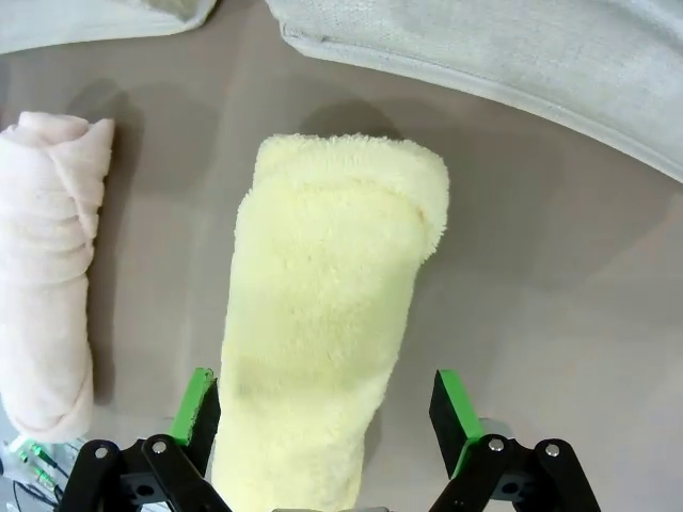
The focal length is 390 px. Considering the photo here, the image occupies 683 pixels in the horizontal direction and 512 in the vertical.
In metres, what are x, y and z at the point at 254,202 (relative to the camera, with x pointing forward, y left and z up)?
(0.126, 0.030, 0.020)

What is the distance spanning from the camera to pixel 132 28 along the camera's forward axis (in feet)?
0.563

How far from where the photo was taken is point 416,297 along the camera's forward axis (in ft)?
0.622

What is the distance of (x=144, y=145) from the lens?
189 millimetres

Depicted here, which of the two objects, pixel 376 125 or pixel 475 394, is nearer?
pixel 376 125

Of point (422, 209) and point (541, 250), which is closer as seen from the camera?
point (422, 209)

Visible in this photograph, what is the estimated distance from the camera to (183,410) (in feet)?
0.333

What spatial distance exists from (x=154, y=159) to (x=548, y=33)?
0.637ft

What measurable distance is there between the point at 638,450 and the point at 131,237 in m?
0.372

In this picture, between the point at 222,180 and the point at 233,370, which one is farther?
the point at 222,180

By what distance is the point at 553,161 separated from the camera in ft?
0.528

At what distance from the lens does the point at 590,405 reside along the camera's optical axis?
192 mm

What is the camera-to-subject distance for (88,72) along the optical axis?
18.4 cm

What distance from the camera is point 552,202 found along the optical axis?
16.6 cm

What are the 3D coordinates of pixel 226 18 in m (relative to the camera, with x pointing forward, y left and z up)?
(0.166, 0.060, 0.127)

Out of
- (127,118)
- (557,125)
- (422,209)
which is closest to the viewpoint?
(422,209)

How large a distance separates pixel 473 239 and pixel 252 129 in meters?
0.120

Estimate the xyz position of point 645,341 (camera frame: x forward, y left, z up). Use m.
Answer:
(0.176, -0.179, -0.047)

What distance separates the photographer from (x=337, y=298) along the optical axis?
0.411 feet

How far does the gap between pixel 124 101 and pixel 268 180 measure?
0.444 feet

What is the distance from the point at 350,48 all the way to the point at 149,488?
0.188 m

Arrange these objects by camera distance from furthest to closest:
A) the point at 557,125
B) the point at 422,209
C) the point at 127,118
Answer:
the point at 127,118 → the point at 557,125 → the point at 422,209

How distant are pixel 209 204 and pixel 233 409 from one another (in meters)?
0.105
